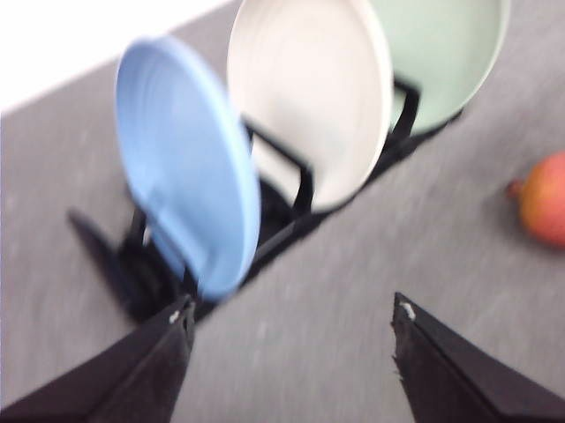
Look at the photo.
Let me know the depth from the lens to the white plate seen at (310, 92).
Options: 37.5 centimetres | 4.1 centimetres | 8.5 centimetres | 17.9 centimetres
37.5 centimetres
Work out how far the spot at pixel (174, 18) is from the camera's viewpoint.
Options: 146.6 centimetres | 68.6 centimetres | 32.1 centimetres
68.6 centimetres
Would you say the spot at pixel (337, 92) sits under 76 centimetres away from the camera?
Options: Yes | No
Yes
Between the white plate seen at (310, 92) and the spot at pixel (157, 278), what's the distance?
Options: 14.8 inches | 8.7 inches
8.7 inches
